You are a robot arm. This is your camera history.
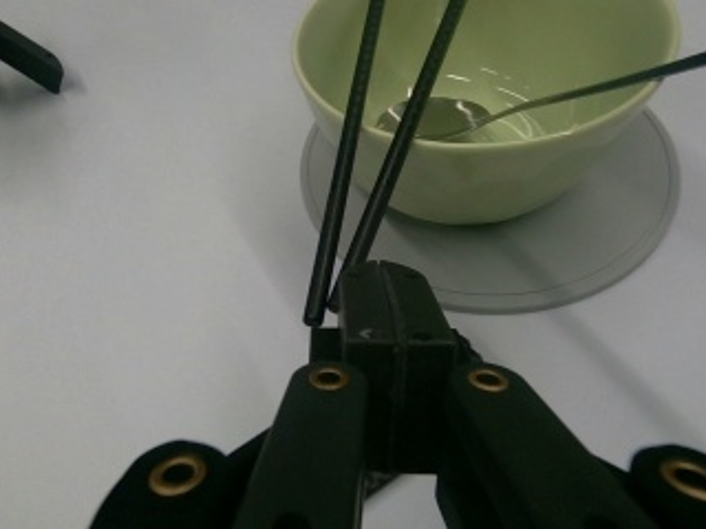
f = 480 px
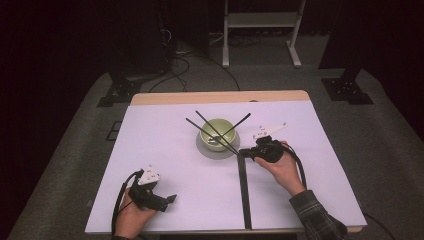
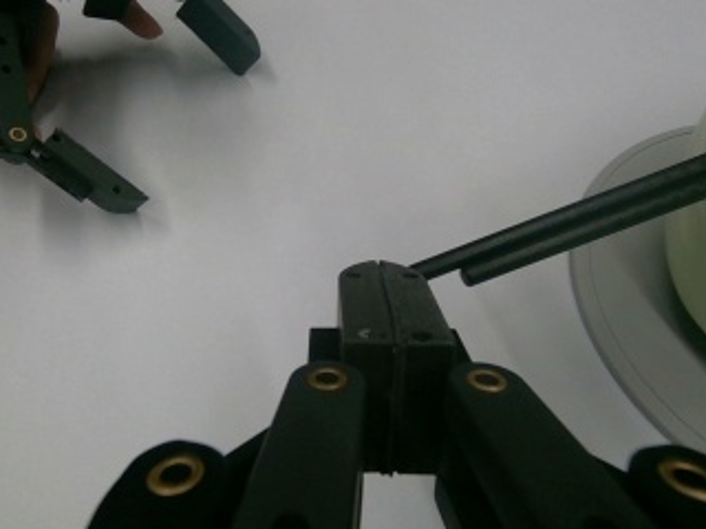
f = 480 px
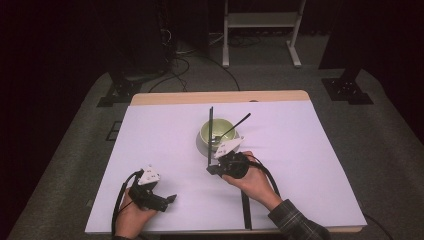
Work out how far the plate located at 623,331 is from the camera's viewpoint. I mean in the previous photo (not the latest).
~0.167 m
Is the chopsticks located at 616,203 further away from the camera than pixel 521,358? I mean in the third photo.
No
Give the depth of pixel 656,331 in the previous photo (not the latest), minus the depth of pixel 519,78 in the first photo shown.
-0.045 m
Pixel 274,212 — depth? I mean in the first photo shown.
~0.216 m
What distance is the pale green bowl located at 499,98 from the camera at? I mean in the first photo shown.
~0.215 m
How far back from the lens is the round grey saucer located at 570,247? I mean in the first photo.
~0.186 m
